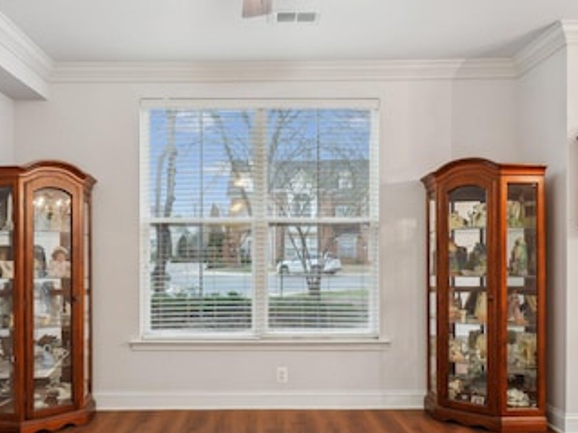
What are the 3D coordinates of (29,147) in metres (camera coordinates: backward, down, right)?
(-4.61, -0.54, -2.09)

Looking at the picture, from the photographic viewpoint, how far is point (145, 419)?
4.19 m

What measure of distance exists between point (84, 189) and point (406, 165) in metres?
2.55

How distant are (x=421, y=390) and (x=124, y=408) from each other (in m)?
2.39

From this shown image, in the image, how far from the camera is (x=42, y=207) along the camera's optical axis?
4.03 meters

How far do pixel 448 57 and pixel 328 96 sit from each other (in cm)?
97

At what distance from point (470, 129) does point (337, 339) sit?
199 cm

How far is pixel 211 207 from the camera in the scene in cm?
469

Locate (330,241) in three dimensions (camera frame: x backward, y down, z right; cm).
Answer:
(-471, 22, 33)

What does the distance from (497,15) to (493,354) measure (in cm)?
228

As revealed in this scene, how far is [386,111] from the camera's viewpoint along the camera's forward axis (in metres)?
4.77

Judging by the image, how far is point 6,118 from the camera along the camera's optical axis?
4503 millimetres

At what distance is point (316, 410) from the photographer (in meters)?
4.47

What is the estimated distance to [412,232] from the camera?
470 cm

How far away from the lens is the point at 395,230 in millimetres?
4703

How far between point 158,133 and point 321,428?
8.69 feet

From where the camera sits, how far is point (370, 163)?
189 inches

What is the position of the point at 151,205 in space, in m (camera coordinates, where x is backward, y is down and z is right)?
(-4.68, -0.08, -1.13)
